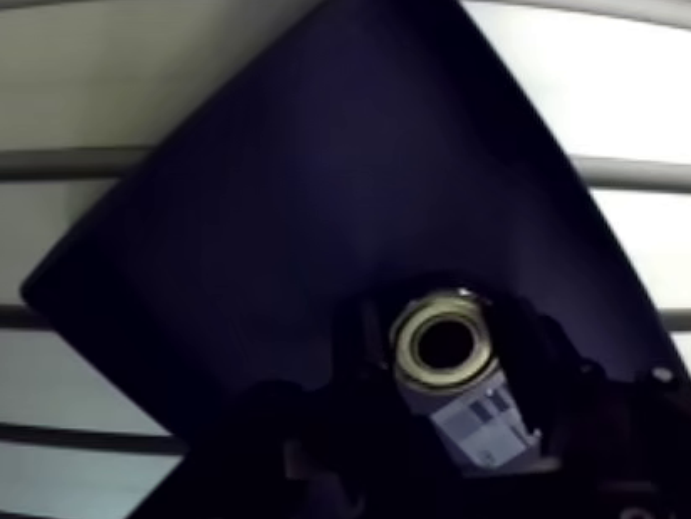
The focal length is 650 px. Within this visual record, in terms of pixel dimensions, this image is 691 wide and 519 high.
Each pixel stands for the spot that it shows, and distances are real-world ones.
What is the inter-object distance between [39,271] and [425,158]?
0.338ft

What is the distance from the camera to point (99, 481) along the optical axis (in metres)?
0.217

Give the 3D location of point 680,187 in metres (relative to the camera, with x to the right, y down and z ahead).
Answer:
(0.106, -0.023, 0.183)

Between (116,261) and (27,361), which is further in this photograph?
(27,361)

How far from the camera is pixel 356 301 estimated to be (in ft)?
0.595

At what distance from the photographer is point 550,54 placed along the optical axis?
0.161 metres

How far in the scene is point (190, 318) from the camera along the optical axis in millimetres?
182

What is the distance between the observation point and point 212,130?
16.1cm

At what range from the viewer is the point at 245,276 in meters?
0.178

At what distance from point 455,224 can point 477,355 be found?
0.124ft

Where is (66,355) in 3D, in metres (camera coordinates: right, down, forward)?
(-0.091, 0.031, 0.194)

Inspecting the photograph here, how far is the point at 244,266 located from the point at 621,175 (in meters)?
0.114

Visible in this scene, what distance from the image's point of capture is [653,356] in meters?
0.194

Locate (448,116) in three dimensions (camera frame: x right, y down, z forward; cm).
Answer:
(2.7, -3.7, 16.2)

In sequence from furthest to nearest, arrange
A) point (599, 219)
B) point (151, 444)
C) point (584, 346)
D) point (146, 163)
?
point (151, 444) > point (584, 346) > point (599, 219) > point (146, 163)

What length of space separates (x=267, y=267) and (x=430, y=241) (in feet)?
0.149

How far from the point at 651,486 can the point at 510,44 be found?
11.6 centimetres

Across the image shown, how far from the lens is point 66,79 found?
0.157 m

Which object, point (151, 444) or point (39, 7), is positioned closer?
point (39, 7)

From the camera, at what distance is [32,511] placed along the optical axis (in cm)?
22.4

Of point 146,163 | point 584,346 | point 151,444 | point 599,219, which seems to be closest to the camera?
point 146,163

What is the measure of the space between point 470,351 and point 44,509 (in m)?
0.178

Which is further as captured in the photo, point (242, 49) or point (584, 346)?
point (584, 346)
